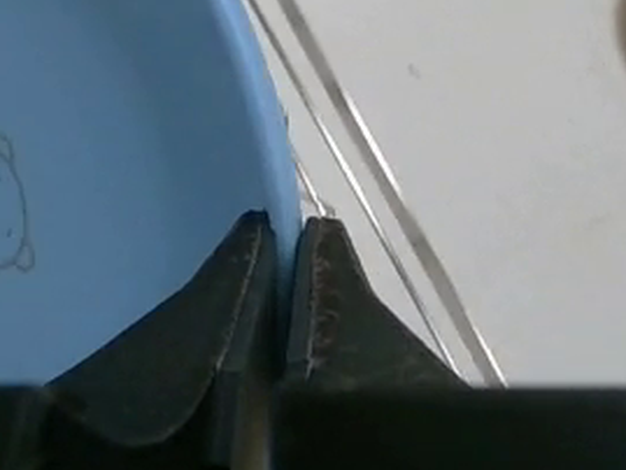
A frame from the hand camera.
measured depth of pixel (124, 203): 0.179 meters
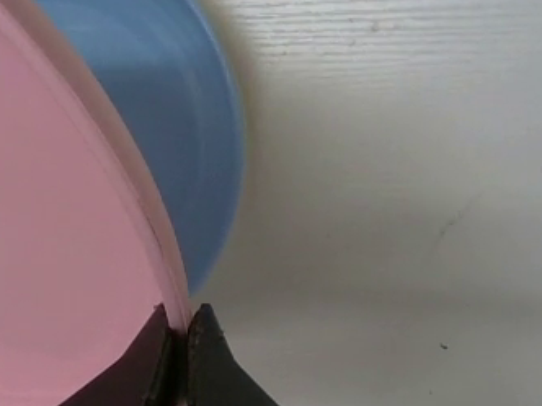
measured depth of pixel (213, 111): 0.290 meters
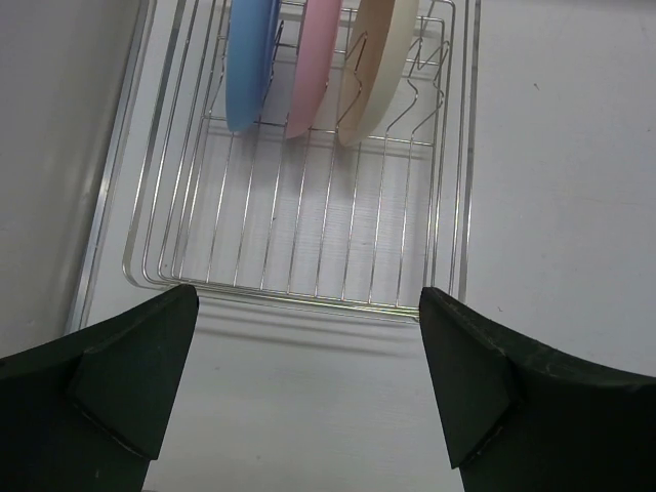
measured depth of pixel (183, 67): 0.511 meters
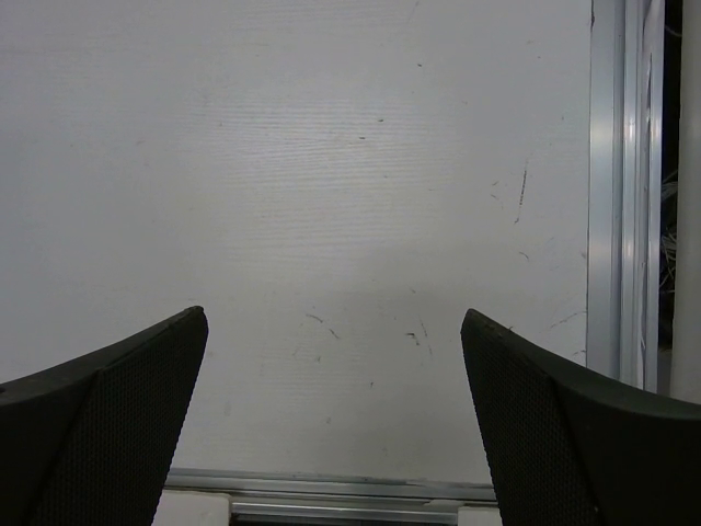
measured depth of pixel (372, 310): 0.376 meters
